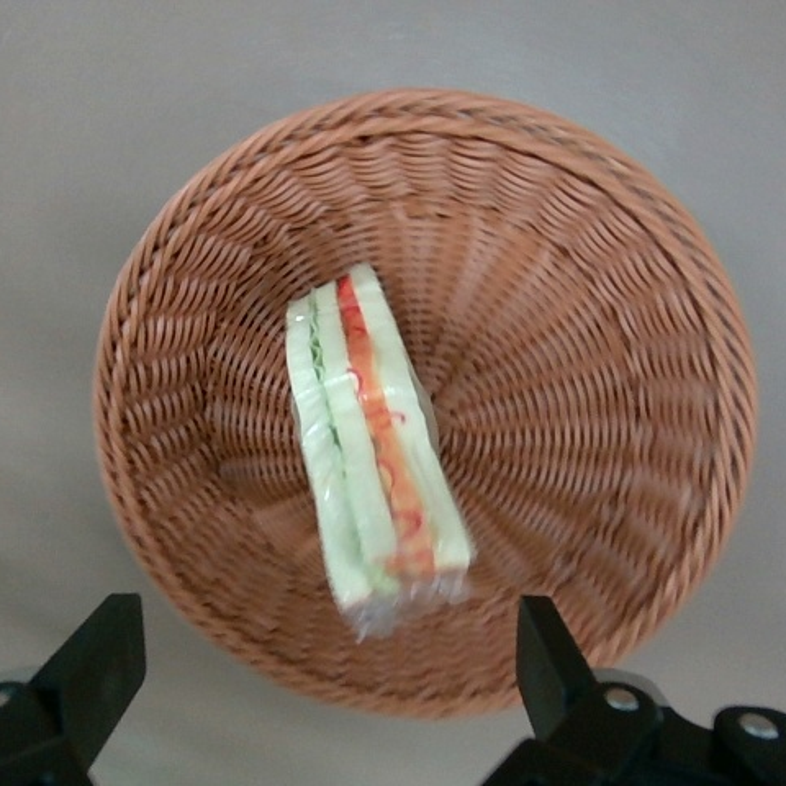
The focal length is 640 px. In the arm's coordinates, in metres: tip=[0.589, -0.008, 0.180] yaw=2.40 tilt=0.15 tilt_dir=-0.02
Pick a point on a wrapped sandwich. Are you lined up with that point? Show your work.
Wrapped sandwich: pixel (370, 452)
Going straight down, the gripper lands at: (365, 508)
Gap right in the picture ≈ 0.000 m
Gap up in the picture ≈ 0.013 m
Picture right, in the arm's axes = (cos(yaw), sin(yaw)) = (cos(2.40), sin(2.40)) = (-0.737, 0.675)
Picture up, in the arm's axes = (-sin(yaw), cos(yaw)) = (-0.675, -0.737)
Move = gap right × picture right + gap up × picture up = 0.000 × (-0.737, 0.675) + 0.013 × (-0.675, -0.737) = (-0.009, -0.010) m
Target = tip + move = (0.589, -0.008) + (-0.009, -0.010) = (0.580, -0.018) m
Length of the move = √((-0.009)² + (-0.010)²) = 0.013 m
Lined up (within 0.02 m)? 0.013 < 0.02, so yes
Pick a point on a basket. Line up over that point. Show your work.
Basket: pixel (591, 313)
Going straight down, the gripper lands at: (365, 508)
Gap right in the picture ≈ 0.095 m
Gap up in the picture ≈ 0.053 m
Picture right, in the arm's axes = (cos(yaw), sin(yaw)) = (cos(2.40), sin(2.40)) = (-0.737, 0.675)
Picture up, in the arm's axes = (-sin(yaw), cos(yaw)) = (-0.675, -0.737)
Move = gap right × picture right + gap up × picture up = 0.095 × (-0.737, 0.675) + 0.053 × (-0.675, -0.737) = (-0.106, 0.025) m
Target = tip + move = (0.589, -0.008) + (-0.106, 0.025) = (0.483, 0.017) m
Length of the move = √((-0.106)² + 0.025²) = 0.109 m
Lined up already (within 0.02 m)? 0.109 ≥ 0.02, so no
